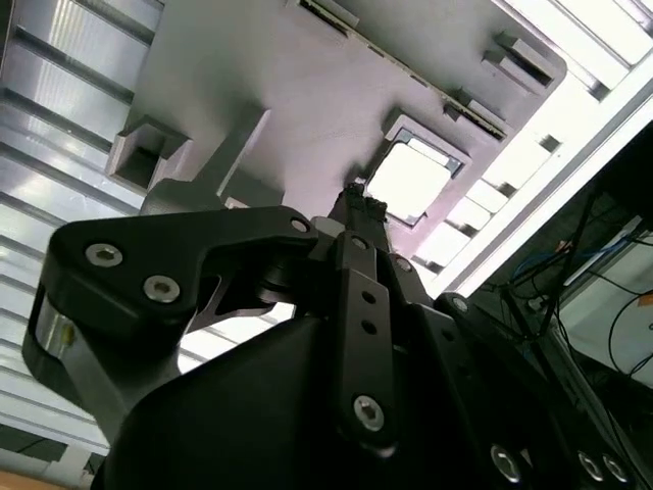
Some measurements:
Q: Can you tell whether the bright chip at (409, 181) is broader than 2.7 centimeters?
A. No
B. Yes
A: B.
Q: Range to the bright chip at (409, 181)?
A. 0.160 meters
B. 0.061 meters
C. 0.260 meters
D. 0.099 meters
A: C.
